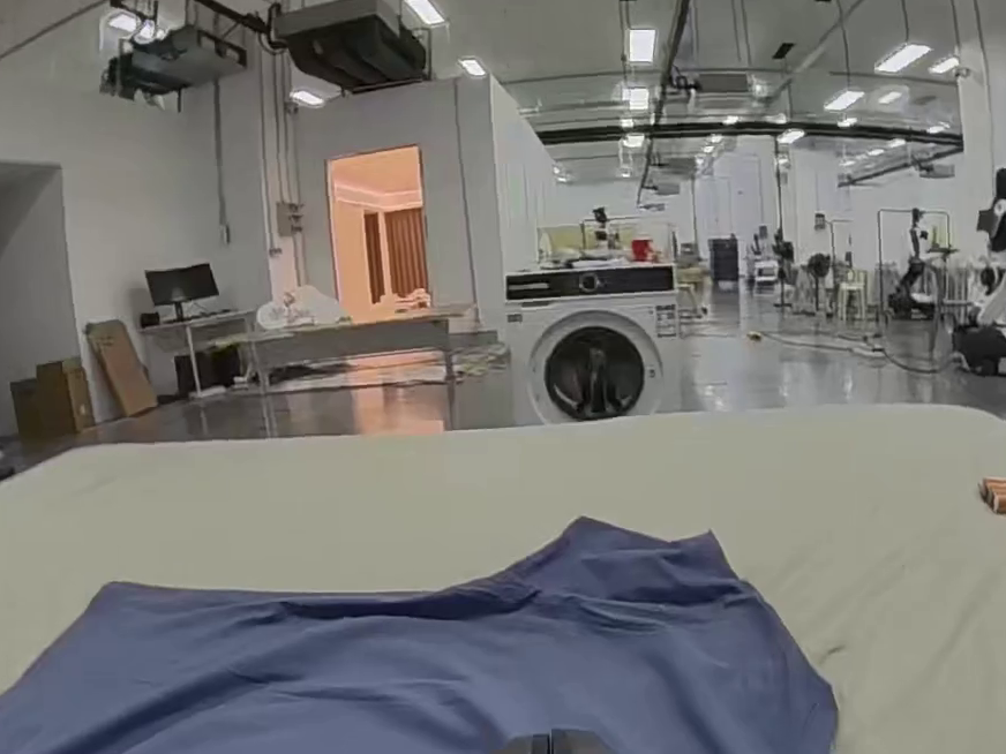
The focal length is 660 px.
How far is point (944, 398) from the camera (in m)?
3.71
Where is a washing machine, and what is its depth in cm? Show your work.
Location: (587, 328)
Endpoints: (507, 345), (676, 338)
Size in the image = sqrt((676 - 507)**2 + (345 - 338)**2) = 169 px
True size ~ 59.4 cm
Distance = focal length * true size / size in the image = 660 * 59.4 / 169 = 232.0 cm
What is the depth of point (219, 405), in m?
5.45
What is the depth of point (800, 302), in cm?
783.8
